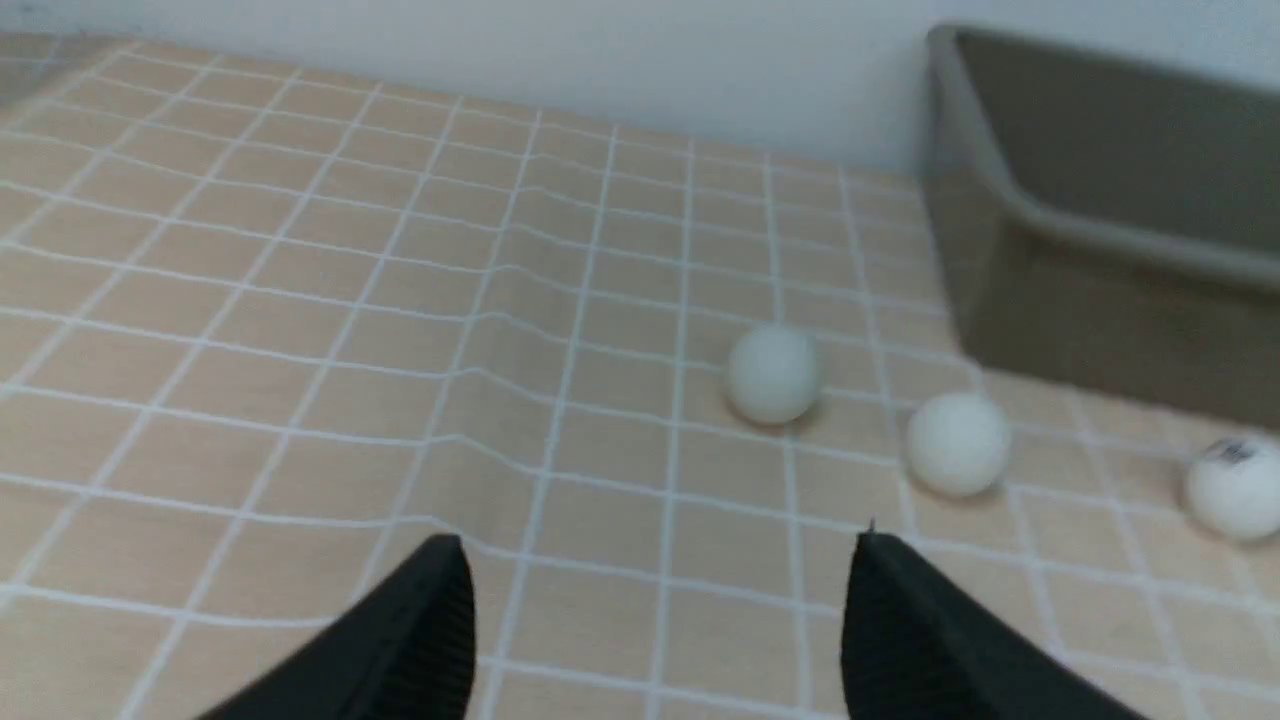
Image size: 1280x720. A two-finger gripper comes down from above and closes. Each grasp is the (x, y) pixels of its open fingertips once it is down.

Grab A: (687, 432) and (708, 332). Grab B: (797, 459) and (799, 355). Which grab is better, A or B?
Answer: B

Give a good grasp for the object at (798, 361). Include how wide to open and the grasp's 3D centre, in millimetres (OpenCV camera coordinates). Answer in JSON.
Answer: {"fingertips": [[692, 385], [839, 412]], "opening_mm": 62, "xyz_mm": [50, 11, 368]}

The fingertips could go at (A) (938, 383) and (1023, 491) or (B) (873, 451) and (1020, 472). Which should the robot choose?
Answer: B

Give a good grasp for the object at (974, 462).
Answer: [[861, 408], [1039, 517]]

